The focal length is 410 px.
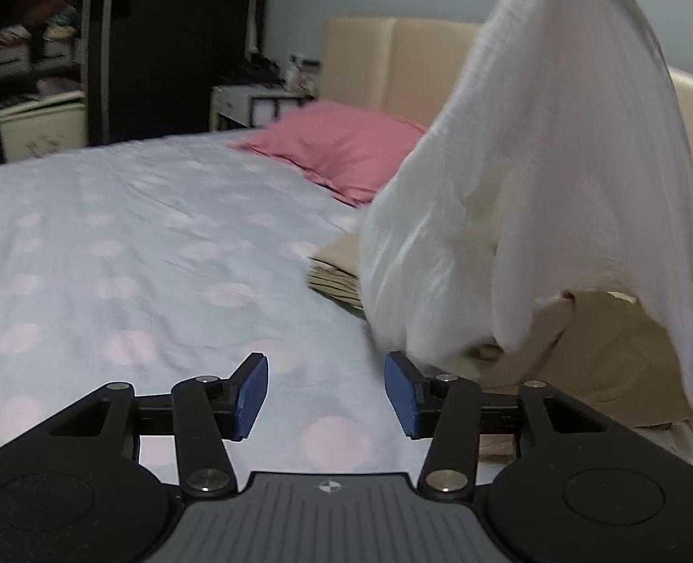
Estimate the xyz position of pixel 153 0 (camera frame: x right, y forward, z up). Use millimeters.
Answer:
(-1065, 1667, 1561)

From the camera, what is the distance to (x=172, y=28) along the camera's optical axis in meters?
1.82

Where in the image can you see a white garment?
(561, 185)

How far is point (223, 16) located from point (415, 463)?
8.207ft

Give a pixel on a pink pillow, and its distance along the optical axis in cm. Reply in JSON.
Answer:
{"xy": [343, 152], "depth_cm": 104.3}

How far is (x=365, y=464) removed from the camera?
363 millimetres

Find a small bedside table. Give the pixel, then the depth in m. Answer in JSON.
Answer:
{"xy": [256, 103], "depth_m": 1.664}

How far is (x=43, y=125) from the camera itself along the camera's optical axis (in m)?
1.70

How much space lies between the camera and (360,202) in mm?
956

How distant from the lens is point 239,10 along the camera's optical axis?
6.550 feet

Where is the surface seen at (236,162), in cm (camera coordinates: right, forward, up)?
(-33.1, 116.0, 36.0)

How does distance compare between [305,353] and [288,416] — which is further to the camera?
[305,353]

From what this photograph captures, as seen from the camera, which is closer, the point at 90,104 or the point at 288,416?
the point at 288,416

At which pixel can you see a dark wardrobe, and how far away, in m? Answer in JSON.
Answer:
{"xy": [174, 22], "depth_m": 1.809}

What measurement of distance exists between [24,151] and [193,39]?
3.962 ft

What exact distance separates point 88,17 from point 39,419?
224.8 centimetres

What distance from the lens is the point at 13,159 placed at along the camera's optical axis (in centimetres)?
169.5

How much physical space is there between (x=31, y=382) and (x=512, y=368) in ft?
1.80

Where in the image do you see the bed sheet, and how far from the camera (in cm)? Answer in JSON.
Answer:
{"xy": [109, 255], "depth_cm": 61.2}

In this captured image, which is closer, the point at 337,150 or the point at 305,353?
the point at 305,353

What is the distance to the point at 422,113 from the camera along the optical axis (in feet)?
4.23

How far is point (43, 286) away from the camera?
1.657 ft
